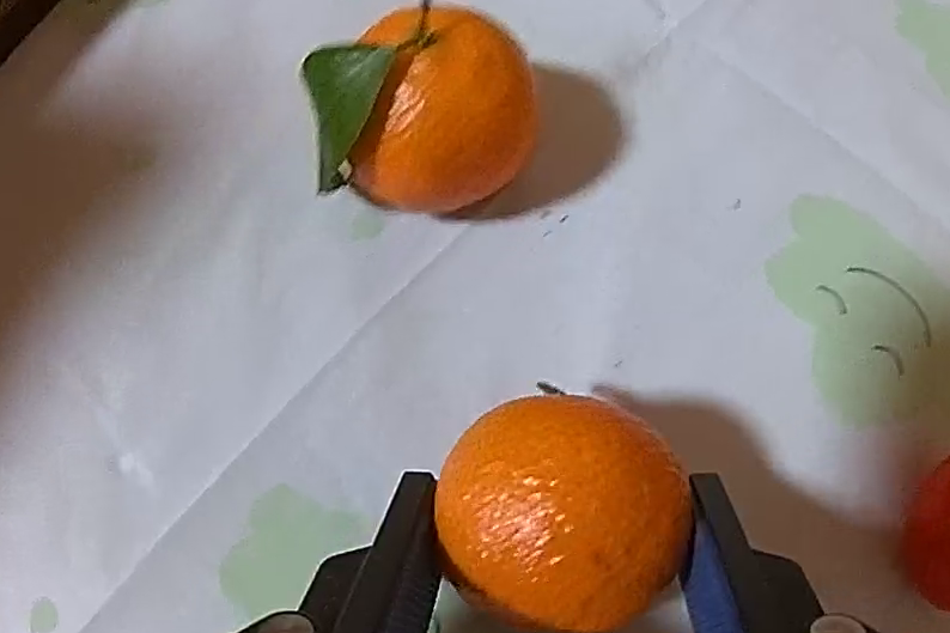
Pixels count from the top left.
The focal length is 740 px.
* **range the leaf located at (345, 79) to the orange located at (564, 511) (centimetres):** 8.2
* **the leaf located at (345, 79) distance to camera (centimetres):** 12.3
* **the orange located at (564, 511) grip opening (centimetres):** 3.7
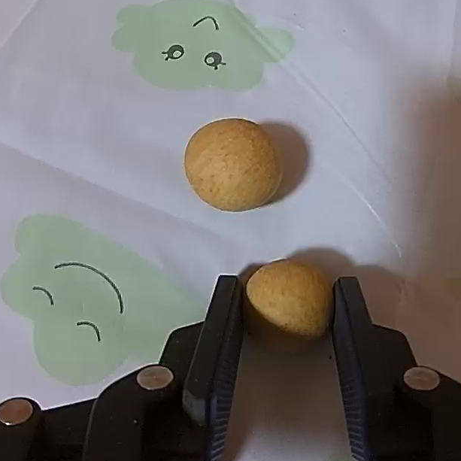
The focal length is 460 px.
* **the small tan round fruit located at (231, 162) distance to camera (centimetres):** 12.1
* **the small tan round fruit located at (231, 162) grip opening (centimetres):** 2.5
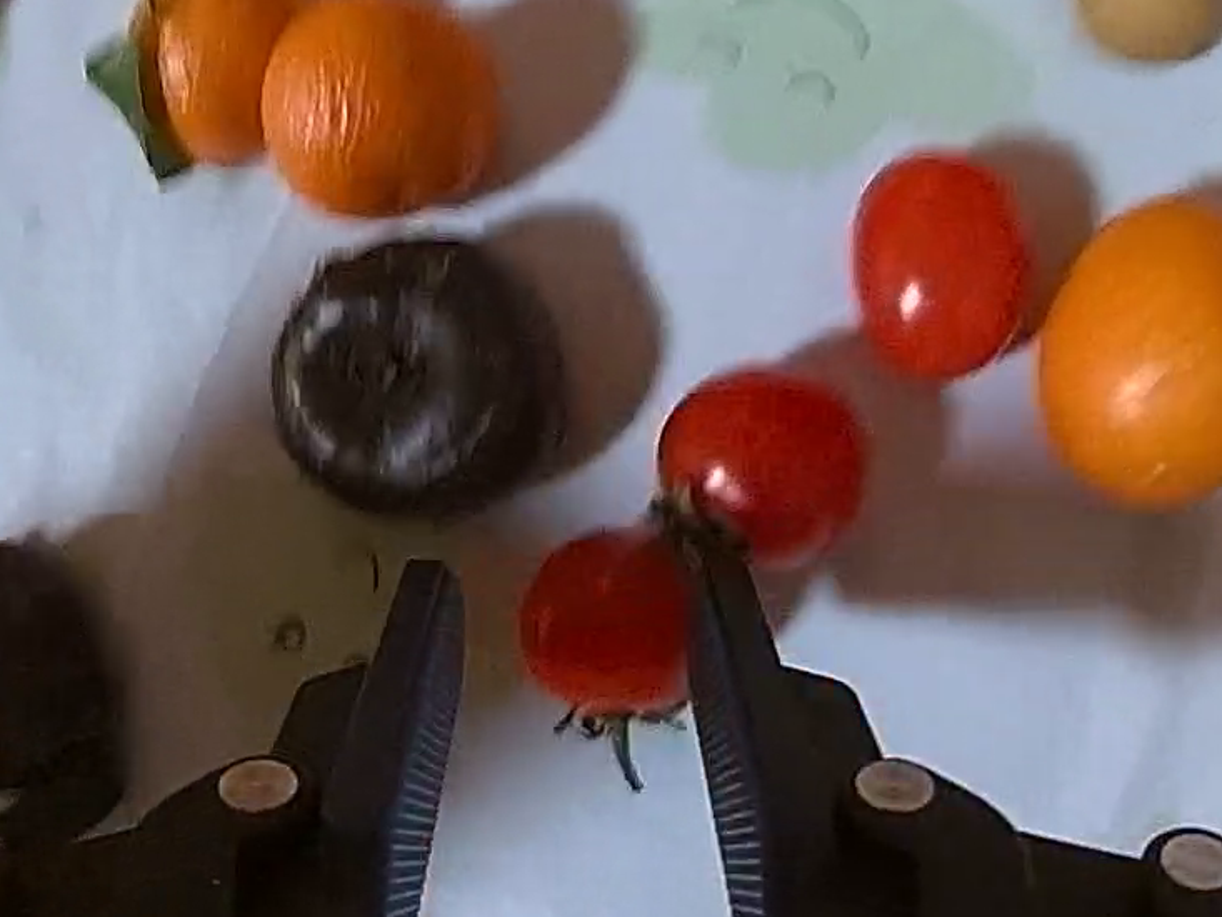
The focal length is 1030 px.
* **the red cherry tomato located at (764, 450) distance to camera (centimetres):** 12.7
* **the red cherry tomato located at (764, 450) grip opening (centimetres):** 2.7
